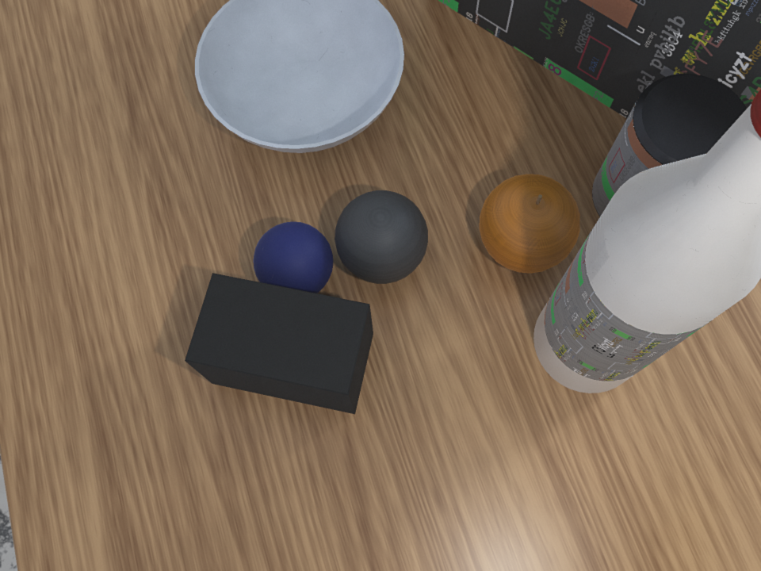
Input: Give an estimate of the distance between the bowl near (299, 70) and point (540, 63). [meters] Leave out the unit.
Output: 0.201
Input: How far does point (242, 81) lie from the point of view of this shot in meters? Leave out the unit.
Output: 0.577
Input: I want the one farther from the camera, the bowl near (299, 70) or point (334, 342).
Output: bowl near (299, 70)
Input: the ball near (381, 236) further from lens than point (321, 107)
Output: no
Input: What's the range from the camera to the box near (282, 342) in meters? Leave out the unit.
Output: 0.439
